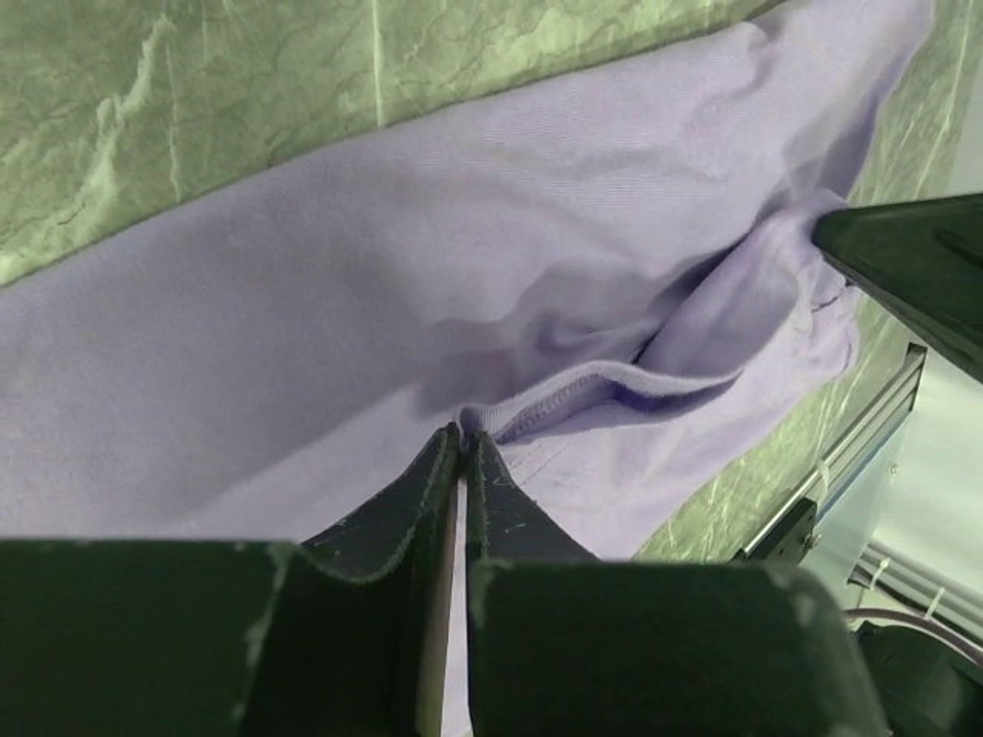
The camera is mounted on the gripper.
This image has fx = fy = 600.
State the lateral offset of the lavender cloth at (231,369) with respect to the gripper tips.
Left: 5.3 cm.

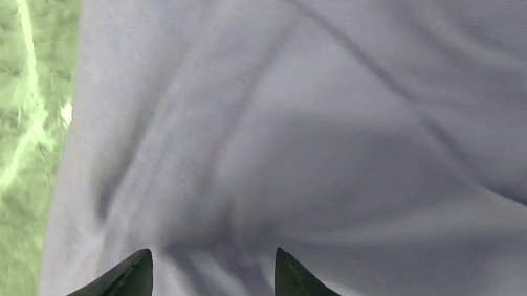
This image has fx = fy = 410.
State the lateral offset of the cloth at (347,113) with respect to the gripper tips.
Right: 4.5 cm.

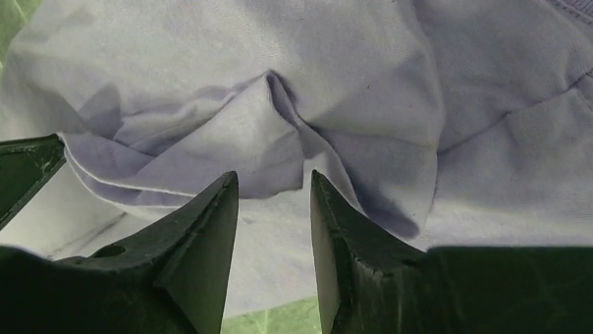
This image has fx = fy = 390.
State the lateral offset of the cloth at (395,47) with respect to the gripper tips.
Right: 4.1 cm.

